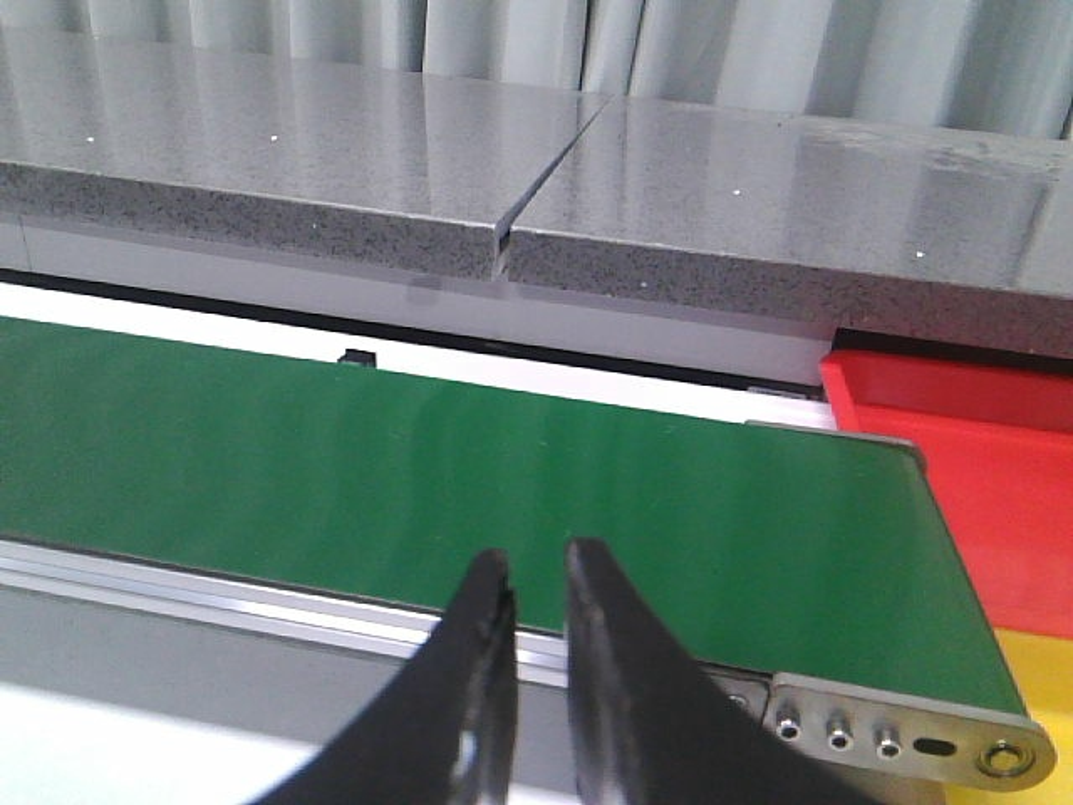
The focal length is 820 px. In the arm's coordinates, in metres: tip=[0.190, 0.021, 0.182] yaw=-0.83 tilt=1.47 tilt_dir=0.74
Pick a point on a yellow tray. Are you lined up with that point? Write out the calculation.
Yellow tray: pixel (1050, 671)
Where the gripper would land if lowered straight down: below the picture
Offset right in the picture ≈ 0.211 m
Offset up in the picture ≈ 0.157 m
Picture right, in the arm's axes = (cos(yaw), sin(yaw)) = (cos(-0.83), sin(-0.83)) = (0.675, -0.738)
Picture up, in the arm's axes = (-sin(yaw), cos(yaw)) = (0.738, 0.675)
Move = offset right × picture right + offset up × picture up = 0.211 × (0.675, -0.738) + 0.157 × (0.738, 0.675) = (0.258, -0.050) m
New position = tip + move = (0.190, 0.021) + (0.258, -0.050) = (0.448, -0.029) m
Distance to move = √(0.258² + (-0.050)²) = 0.263 m
Lined up (within 0.02 m)? 0.263 ≥ 0.02, so no
